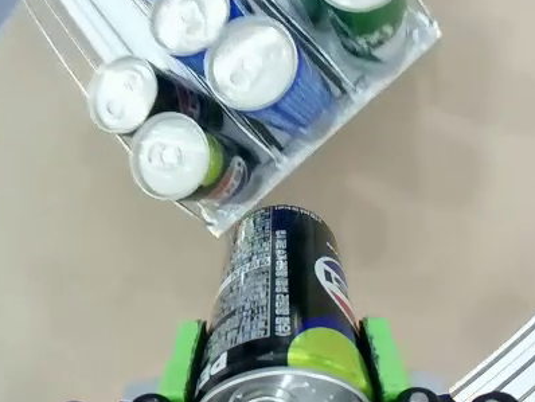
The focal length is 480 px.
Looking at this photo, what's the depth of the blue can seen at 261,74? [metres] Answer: About 0.252 metres.
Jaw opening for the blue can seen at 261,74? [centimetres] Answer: About 4.7 centimetres across.
